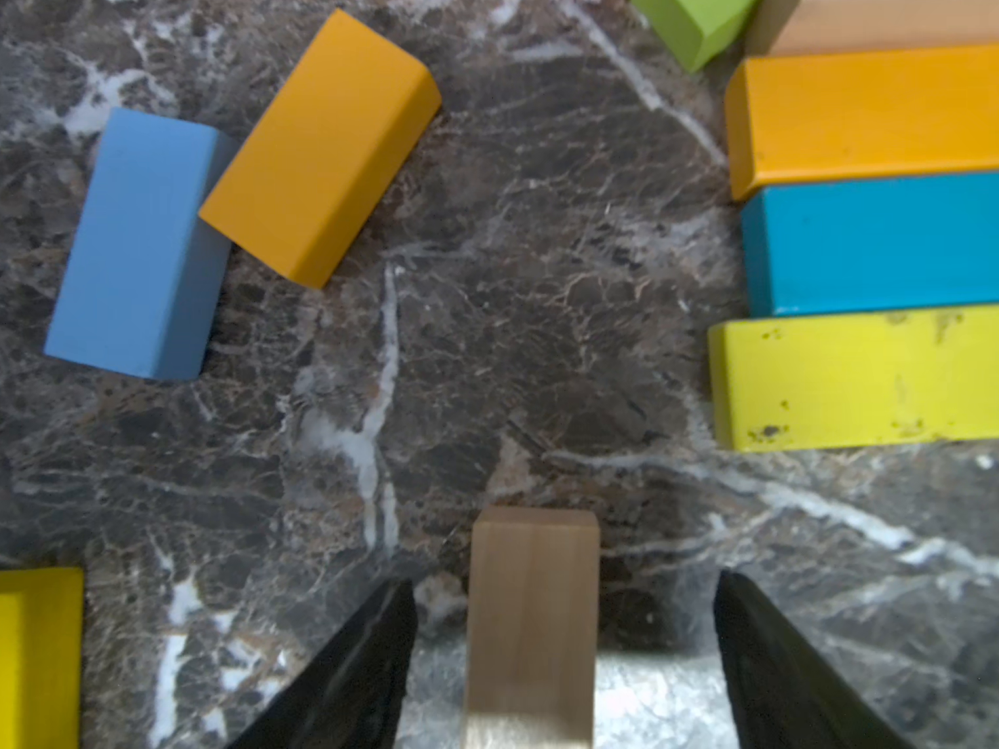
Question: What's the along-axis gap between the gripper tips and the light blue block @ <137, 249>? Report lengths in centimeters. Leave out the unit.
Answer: 4

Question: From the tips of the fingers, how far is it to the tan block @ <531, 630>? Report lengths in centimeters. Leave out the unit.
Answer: 1

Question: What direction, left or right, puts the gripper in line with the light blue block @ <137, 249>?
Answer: left

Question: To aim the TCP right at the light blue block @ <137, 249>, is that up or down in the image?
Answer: up

